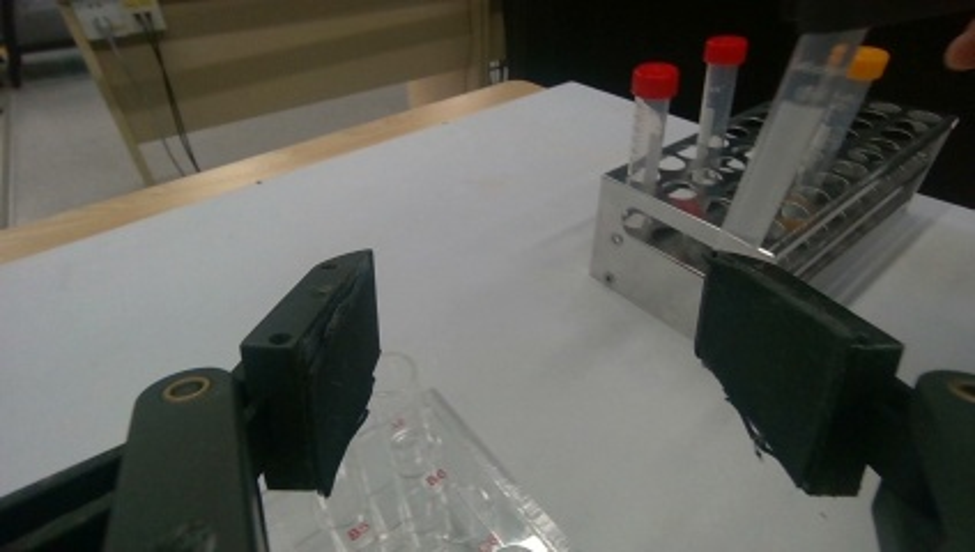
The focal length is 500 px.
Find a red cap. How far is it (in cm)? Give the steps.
Position in the image: (654, 74)
Edges: (633, 80), (677, 80)
Span in the image = 677 − 633 = 44 px
Real span ≈ 2.0 cm
Distance from the camera = focal length × real span ÷ span in the image = 500 × 2.0 ÷ 44 = 22.7 cm
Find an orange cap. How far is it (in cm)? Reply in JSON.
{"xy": [872, 58], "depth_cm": 27.4}
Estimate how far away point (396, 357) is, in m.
0.278
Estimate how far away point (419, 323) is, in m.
0.299
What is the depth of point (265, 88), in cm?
148.3
